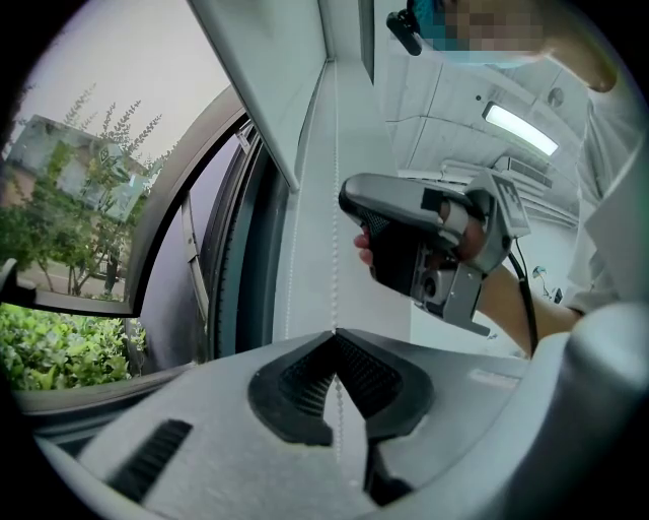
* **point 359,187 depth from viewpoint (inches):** 4.3
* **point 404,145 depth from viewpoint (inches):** 52.5
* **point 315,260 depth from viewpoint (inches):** 10.2
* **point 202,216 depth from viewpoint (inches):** 11.3
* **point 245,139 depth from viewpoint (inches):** 11.1
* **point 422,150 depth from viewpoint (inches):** 52.5
